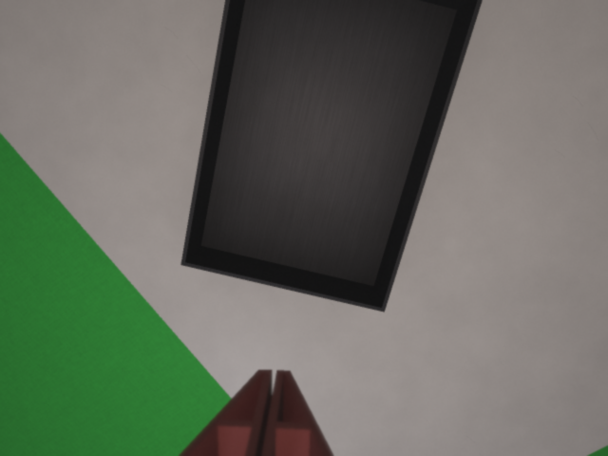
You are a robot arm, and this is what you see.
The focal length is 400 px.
lens-to-bin at pixel (322, 140) distance:
35.7 centimetres
lens-to-spot at (419, 22) distance:
33.1 centimetres
lens-to-spot at (172, 351) distance:
119.7 centimetres
lens-to-spot at (239, 270) distance:
34.9 centimetres
lens-to-spot at (12, 213) distance:
110.5 centimetres
